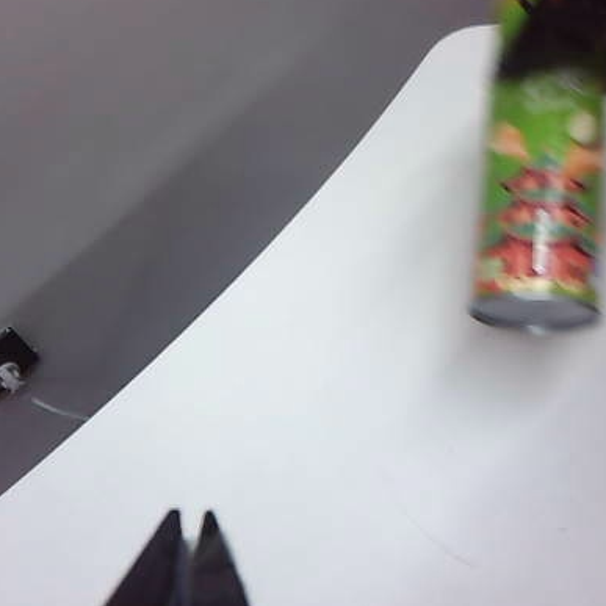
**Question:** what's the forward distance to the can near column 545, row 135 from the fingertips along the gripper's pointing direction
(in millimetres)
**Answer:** 299 mm.

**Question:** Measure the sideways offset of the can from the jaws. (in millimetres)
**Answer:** Right 159 mm.

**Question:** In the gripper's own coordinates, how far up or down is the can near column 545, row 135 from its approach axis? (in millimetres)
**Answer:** Down 49 mm.

